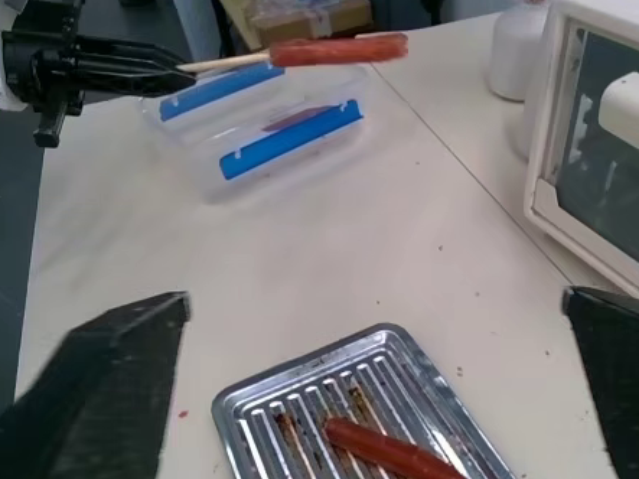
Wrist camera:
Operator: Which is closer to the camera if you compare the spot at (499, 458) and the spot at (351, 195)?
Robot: spot at (499, 458)
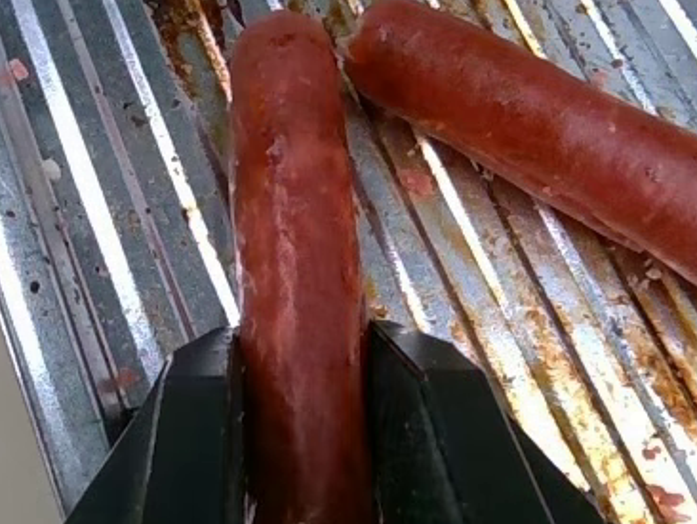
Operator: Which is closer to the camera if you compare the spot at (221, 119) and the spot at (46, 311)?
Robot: spot at (46, 311)
